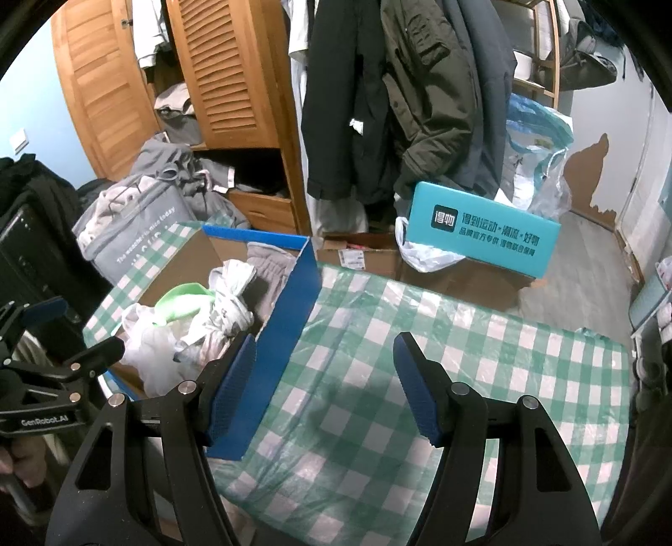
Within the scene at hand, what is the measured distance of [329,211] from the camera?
0.83 m

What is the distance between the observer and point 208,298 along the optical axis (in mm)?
313

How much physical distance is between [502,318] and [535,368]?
102mm

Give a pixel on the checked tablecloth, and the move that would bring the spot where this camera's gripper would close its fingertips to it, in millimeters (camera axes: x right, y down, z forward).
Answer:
(483,336), offset (236, 60, 198)

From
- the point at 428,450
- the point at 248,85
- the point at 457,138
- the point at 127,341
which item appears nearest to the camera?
the point at 428,450

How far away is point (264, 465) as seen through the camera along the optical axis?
0.25 meters

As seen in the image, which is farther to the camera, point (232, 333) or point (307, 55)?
point (307, 55)

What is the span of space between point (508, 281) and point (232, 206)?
3.400 feet

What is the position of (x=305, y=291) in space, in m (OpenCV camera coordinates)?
(-0.028, 0.028, 0.366)

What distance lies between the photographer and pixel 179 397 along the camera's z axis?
0.216ft

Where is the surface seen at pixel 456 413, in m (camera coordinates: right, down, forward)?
(0.040, 0.043, 0.063)

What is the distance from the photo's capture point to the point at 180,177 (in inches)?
33.78

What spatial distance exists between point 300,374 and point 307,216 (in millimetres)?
745

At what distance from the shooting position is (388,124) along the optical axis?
50.6 centimetres

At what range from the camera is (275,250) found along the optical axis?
34.3 centimetres

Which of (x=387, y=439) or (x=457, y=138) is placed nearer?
(x=387, y=439)

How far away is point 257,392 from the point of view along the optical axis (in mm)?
274

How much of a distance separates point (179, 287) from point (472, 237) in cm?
53.2
